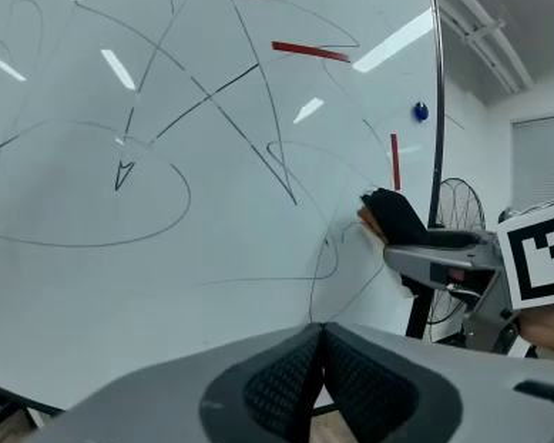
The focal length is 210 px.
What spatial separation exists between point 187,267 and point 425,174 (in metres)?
0.351

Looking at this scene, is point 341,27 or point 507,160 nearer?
point 341,27

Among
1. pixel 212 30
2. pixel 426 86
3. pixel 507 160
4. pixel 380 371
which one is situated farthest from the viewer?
pixel 507 160

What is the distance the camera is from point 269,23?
8.02 inches

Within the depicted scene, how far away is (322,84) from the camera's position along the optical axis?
0.228 meters

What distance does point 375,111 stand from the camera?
0.820ft

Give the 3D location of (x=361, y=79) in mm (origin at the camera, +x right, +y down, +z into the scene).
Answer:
(105, -192, 240)

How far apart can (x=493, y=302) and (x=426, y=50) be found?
0.425m

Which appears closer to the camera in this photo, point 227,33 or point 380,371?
point 380,371

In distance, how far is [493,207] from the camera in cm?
149.7

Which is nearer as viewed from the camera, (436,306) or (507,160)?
(436,306)

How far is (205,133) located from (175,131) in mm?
29

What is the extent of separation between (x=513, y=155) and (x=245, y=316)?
8.681 feet

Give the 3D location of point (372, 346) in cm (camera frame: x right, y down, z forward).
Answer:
(3.6, 5.0, 7.2)

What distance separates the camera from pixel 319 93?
0.750 ft

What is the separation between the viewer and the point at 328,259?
0.830 ft

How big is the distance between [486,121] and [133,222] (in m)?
2.949

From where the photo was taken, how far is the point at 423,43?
26.5 cm

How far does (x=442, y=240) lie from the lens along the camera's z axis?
0.206 meters

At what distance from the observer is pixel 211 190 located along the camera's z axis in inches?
8.36

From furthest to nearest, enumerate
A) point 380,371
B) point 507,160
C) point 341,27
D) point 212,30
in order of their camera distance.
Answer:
point 507,160 > point 341,27 > point 212,30 > point 380,371

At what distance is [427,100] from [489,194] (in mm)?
2286

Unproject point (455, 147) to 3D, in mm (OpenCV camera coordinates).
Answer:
(1517, -658, 1413)
